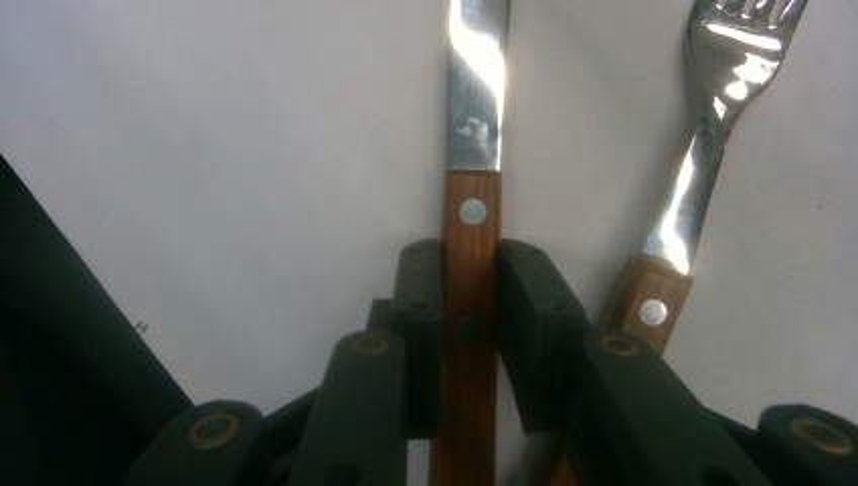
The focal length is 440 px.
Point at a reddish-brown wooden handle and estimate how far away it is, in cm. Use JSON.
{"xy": [462, 446], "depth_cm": 8.4}
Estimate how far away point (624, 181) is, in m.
0.11
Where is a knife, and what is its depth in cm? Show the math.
Pixel: (478, 23)
Endpoints: (445, 242), (497, 243)
Size in pixels = √((497 − 445)² + (243 − 242)²) = 52 px
Physical size ≈ 1.0 cm
Distance = focal length × physical size ÷ size in pixels = 440 × 1.0 ÷ 52 = 8.5 cm
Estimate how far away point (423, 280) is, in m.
0.08
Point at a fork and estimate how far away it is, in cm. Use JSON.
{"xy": [739, 31], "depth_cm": 10.7}
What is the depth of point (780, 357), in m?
0.11
